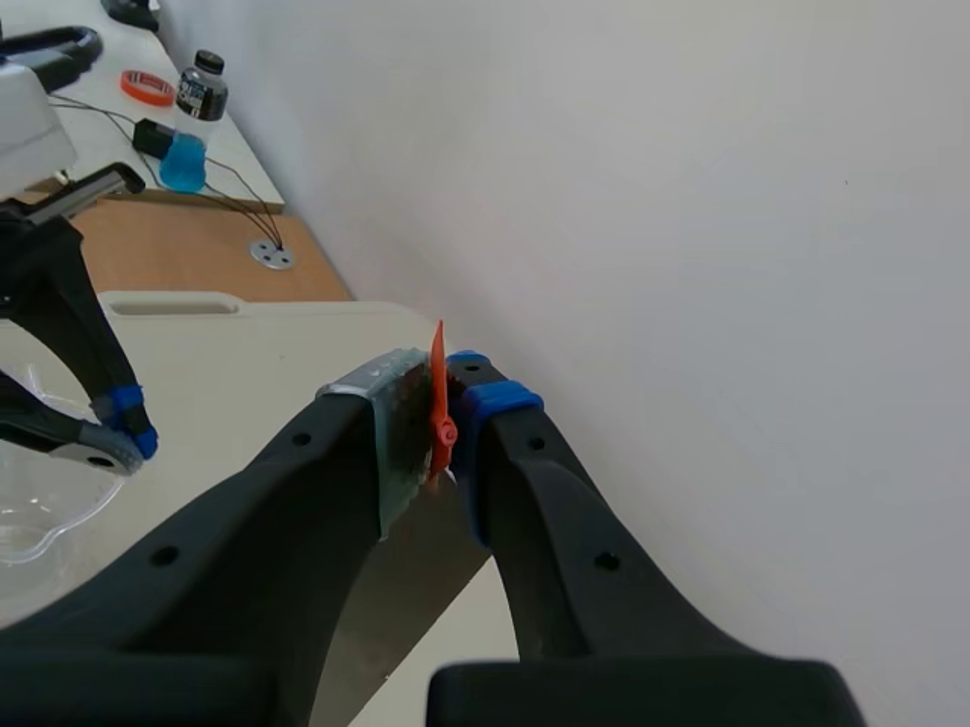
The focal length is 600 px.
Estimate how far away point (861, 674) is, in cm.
54.7
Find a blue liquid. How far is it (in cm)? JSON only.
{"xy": [184, 165], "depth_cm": 95.6}
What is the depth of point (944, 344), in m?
0.476
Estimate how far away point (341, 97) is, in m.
0.967
